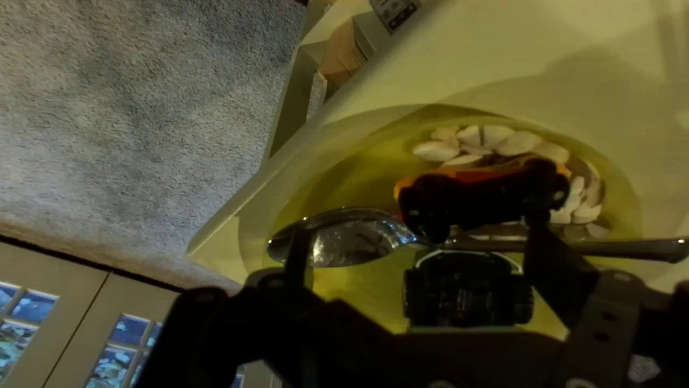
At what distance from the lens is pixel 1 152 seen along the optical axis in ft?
5.104

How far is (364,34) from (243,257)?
0.306 meters

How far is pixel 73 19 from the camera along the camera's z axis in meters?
1.238

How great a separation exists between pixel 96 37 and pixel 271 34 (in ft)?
1.861

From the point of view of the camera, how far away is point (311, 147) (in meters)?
0.174

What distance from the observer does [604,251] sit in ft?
0.594

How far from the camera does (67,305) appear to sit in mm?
1851

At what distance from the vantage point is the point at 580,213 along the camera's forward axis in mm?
183

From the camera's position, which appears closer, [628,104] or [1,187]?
[628,104]

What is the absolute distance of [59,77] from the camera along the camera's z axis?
4.463 feet

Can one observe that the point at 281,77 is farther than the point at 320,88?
Yes

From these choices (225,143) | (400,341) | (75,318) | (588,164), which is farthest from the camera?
(75,318)

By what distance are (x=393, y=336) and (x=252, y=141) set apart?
1540 mm

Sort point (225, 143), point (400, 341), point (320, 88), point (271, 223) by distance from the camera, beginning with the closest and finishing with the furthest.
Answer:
point (400, 341), point (271, 223), point (320, 88), point (225, 143)

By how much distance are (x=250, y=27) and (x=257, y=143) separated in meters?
0.449

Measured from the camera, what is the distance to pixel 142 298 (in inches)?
80.37

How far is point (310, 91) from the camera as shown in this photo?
0.433 m

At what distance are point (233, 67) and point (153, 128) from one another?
42.5 centimetres

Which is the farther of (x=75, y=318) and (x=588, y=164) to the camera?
(x=75, y=318)

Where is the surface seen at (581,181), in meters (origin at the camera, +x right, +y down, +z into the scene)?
(0.102, -0.006, 0.171)

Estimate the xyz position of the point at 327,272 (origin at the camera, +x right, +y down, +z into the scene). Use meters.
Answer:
(-0.011, 0.044, 0.230)

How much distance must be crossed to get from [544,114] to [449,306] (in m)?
0.099

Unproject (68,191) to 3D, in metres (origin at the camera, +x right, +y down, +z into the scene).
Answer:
(-1.199, -0.025, 1.701)
